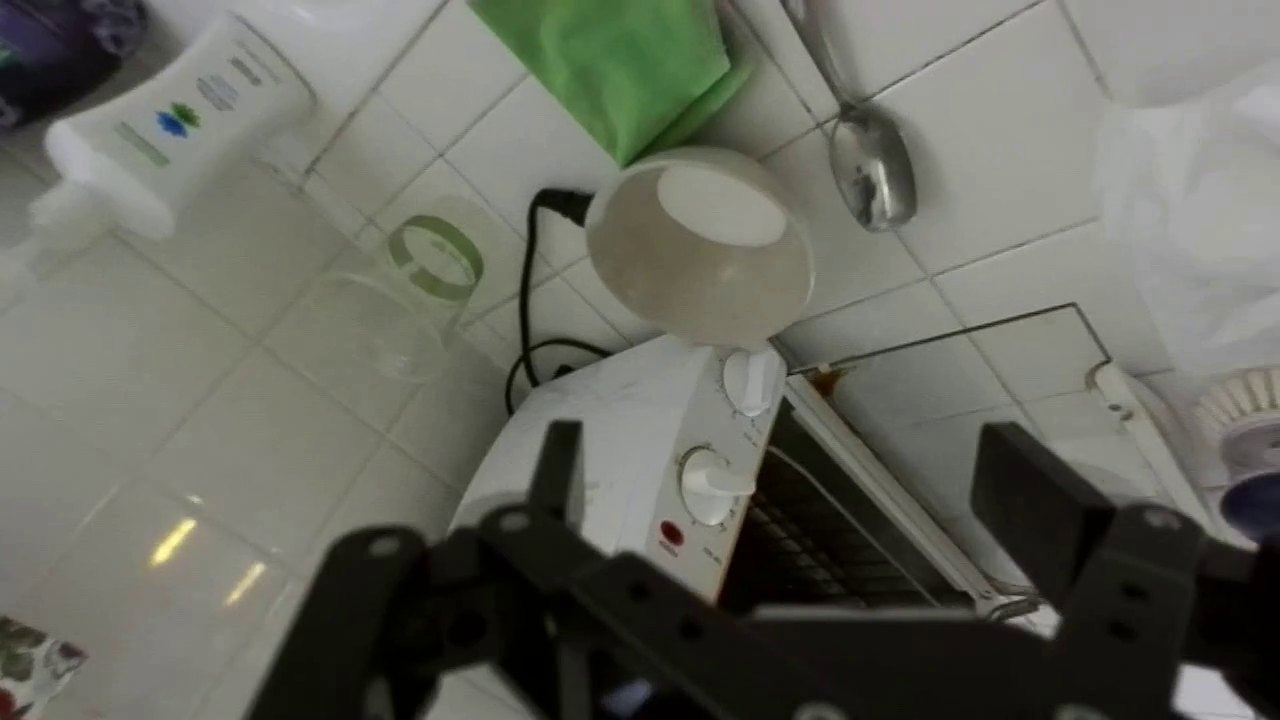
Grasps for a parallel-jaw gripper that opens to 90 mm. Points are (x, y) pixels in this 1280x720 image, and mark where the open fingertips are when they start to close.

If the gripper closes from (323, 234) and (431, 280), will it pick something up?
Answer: No

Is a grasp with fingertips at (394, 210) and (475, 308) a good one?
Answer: Yes

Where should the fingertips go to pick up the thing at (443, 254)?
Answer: [[389, 215], [489, 291]]

